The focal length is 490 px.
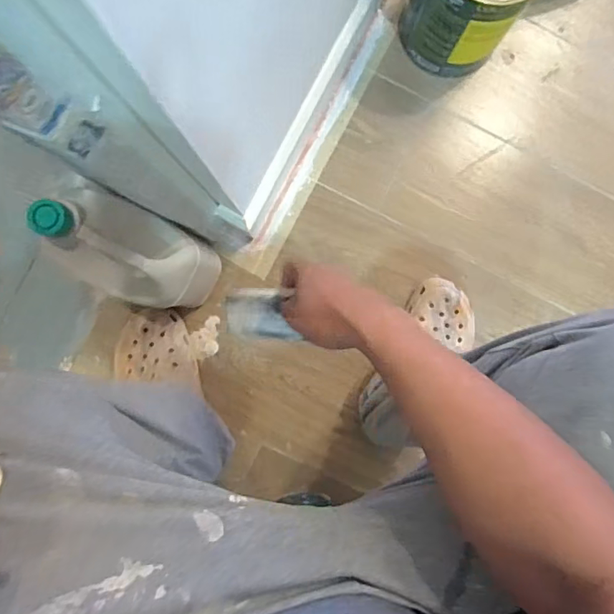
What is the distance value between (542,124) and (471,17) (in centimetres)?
25.6

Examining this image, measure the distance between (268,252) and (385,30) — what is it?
41.2cm

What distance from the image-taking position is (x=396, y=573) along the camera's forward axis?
370 mm

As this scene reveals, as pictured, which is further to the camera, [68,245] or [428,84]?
[428,84]

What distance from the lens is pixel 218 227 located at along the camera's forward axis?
74.8cm

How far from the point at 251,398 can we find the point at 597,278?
0.596m

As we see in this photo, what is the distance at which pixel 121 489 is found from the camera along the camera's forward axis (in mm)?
355

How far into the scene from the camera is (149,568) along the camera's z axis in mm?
347

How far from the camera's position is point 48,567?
32.6cm

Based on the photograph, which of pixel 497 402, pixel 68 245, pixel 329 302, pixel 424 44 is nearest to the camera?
pixel 497 402

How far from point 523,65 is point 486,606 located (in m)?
0.774

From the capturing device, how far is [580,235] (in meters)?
0.781

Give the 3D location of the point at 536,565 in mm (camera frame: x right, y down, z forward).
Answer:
(131, 146, 282)

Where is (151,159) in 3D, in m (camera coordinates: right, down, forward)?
(-0.130, -0.126, 0.416)

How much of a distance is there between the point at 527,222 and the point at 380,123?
0.292m

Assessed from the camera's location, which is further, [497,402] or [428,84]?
[428,84]

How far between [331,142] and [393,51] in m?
0.185

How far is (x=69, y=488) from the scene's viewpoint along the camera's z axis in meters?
0.343

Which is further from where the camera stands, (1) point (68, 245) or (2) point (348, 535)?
(1) point (68, 245)

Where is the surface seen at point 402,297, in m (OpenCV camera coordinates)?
(0.153, -0.017, 0.776)

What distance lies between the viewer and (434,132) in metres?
0.778

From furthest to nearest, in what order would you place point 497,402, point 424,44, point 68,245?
point 424,44 > point 68,245 > point 497,402

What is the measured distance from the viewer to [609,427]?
1.038 feet
